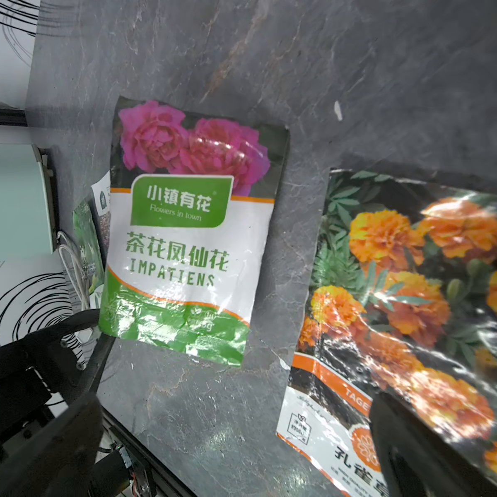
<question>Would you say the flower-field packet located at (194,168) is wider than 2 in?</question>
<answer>Yes</answer>
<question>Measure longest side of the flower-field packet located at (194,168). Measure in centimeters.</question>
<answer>14.0 cm</answer>
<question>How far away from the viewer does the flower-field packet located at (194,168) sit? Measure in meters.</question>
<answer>0.164 m</answer>
